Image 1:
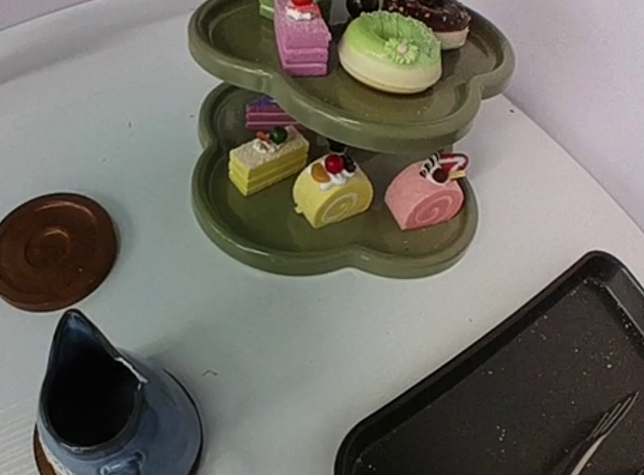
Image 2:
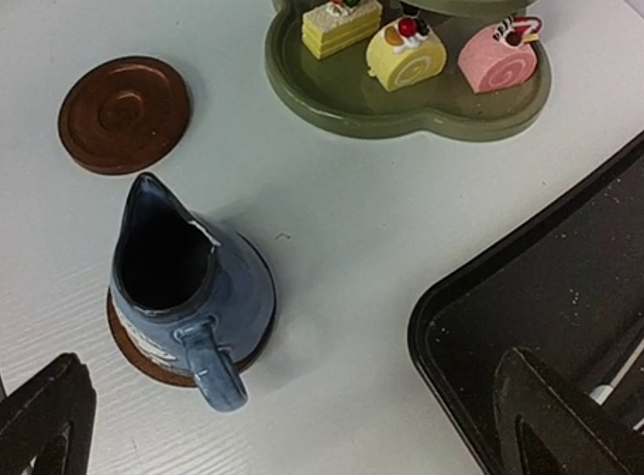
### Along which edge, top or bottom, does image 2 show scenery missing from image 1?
bottom

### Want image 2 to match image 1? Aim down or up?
up

